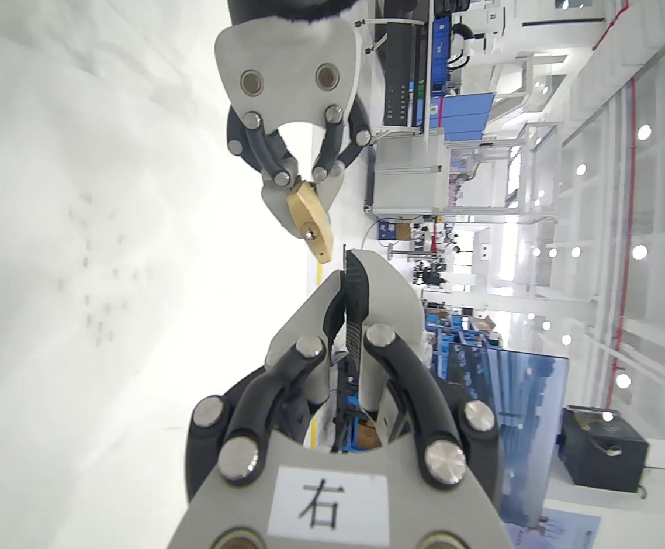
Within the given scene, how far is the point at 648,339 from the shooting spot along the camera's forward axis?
12.610 ft

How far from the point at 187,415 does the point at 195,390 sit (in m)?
0.028

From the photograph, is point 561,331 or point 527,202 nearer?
point 527,202

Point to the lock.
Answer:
[309, 223]

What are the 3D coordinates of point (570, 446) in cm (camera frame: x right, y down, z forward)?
(209.1, 150.9, 230.3)

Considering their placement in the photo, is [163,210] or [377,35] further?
[377,35]

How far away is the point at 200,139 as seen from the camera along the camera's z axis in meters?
0.302

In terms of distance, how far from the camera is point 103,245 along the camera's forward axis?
0.737 feet

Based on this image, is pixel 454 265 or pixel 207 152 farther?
pixel 454 265

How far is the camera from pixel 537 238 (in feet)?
19.252

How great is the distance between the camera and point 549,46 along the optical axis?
15.157 ft

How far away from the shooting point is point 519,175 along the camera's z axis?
3.105 meters

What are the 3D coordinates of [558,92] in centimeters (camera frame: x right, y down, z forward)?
(474.9, -379.7, 540.5)

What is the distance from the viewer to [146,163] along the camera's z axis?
0.825 feet

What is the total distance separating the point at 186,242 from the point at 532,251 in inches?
286.03

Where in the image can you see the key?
[345, 254]

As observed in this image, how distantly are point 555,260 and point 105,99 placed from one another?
7484mm

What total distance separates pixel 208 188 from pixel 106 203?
11.5 cm

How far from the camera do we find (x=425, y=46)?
100.60 inches
